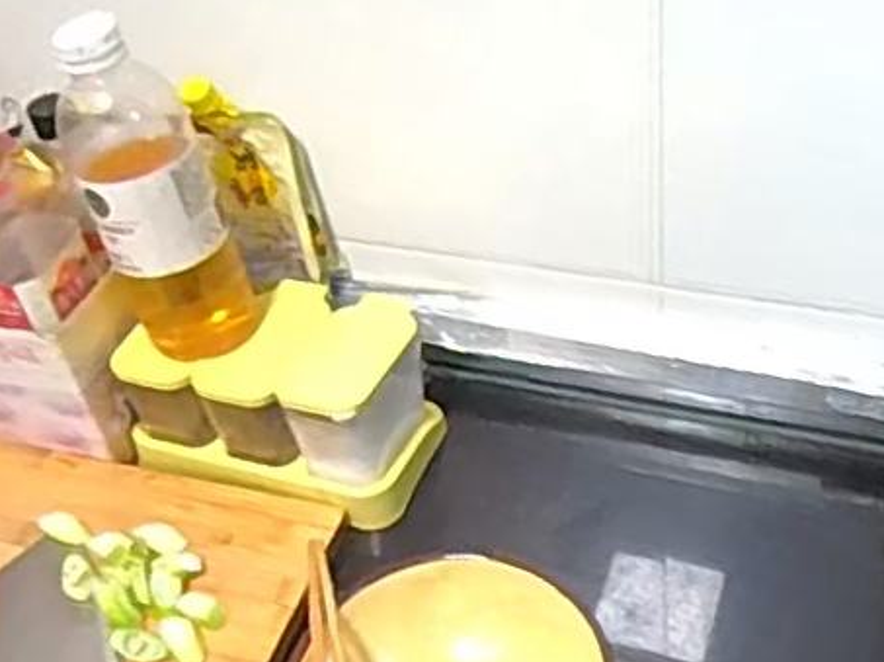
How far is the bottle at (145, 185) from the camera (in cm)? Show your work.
Edges: (70, 20), (227, 353)
Real size ≈ 24.6 cm
Size in the image = √((227 − 70)² + (353 − 20)²) = 368 px
Focal length ≈ 1160 px
Depth = focal length × real size ÷ size in the image = 1160 × 24.6 ÷ 368 = 77.5 cm
